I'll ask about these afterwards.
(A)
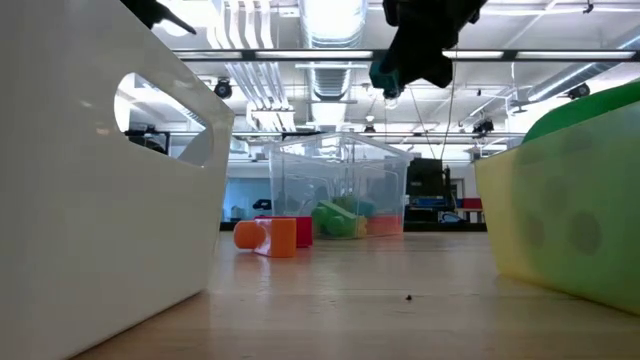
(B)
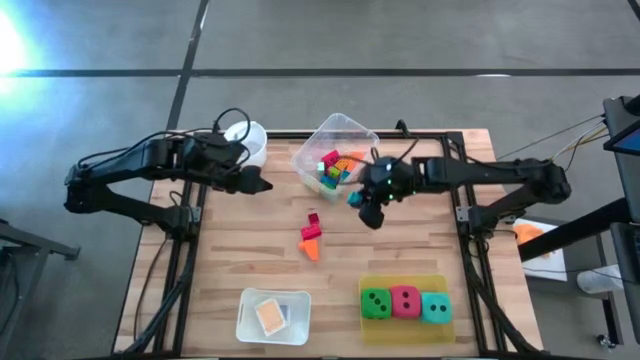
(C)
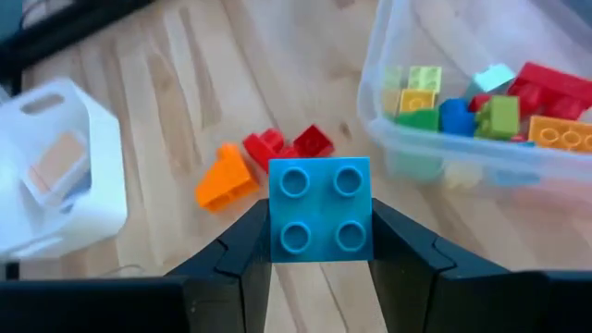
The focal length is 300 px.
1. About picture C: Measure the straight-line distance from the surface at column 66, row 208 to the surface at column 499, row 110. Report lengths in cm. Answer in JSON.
{"answer_cm": 48.1}
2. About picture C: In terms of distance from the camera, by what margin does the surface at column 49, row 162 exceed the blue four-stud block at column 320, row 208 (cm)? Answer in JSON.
{"answer_cm": 28.4}
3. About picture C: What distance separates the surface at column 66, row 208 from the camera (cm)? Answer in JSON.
{"answer_cm": 37.4}
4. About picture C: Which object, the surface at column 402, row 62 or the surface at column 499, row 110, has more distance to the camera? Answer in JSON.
{"answer": "surface at column 402, row 62"}
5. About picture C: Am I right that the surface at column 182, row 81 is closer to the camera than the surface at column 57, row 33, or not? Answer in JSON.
{"answer": true}
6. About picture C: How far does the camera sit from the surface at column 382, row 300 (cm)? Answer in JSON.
{"answer_cm": 8.7}
